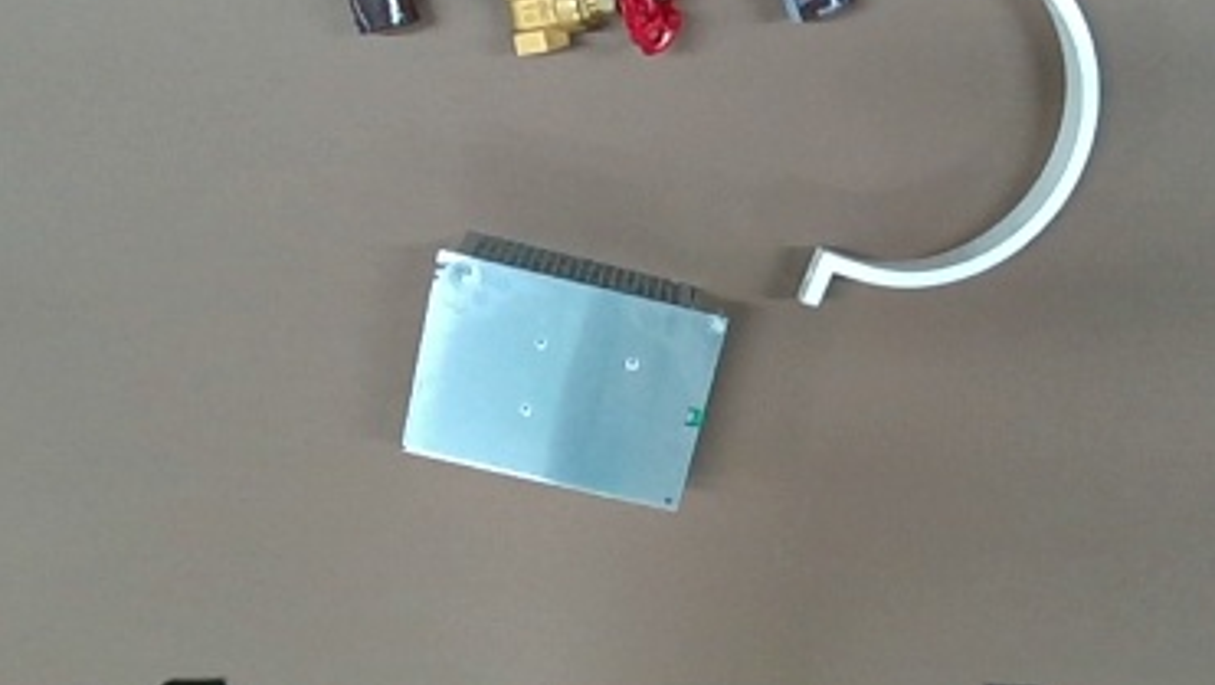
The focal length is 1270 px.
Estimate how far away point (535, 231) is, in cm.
58.8
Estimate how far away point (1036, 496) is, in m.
0.62
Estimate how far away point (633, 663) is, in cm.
65.2
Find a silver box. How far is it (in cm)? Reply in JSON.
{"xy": [568, 368], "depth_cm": 56.5}
